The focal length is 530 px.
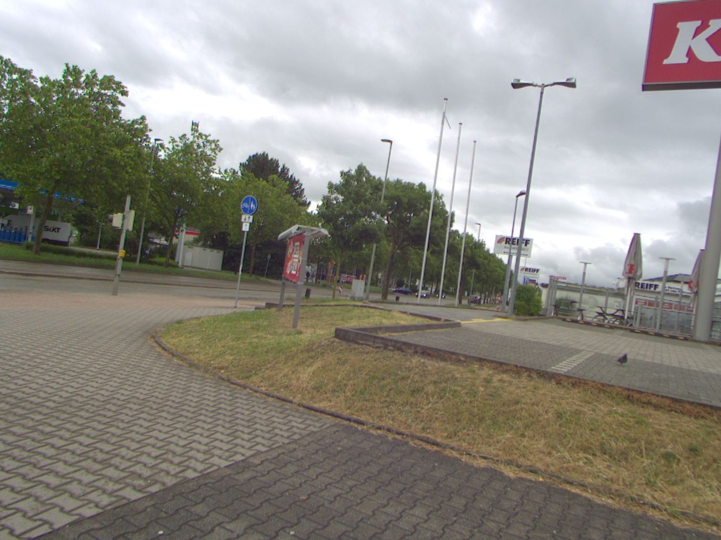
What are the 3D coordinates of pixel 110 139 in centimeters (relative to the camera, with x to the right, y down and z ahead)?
(-1585, -797, 3370)

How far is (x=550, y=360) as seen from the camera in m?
7.58

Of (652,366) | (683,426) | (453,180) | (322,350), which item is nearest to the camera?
(683,426)

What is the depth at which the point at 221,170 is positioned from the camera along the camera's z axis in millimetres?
49815

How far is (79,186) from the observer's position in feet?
108

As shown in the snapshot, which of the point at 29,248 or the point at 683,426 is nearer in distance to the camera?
the point at 683,426

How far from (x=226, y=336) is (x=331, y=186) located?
22.0 meters

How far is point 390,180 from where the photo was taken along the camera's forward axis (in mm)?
38420

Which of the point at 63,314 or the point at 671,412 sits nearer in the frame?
the point at 671,412

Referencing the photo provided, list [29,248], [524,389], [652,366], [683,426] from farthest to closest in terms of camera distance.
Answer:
[29,248] → [652,366] → [524,389] → [683,426]

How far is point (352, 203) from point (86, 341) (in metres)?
23.0

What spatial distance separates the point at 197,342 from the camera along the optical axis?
8097mm

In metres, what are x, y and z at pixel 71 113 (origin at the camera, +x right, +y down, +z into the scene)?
(-17.83, -9.31, 32.85)

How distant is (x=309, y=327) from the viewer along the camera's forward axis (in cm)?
922

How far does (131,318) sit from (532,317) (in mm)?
12727

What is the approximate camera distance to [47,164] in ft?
103

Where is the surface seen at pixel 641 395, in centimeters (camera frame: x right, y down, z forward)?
(273, 118, 515)

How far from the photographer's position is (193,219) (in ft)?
146

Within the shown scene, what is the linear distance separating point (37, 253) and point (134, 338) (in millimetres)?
33325

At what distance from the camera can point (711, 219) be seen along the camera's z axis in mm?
19036

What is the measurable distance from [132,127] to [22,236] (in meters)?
21.4

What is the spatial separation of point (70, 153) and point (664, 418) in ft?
109

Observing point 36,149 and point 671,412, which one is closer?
point 671,412
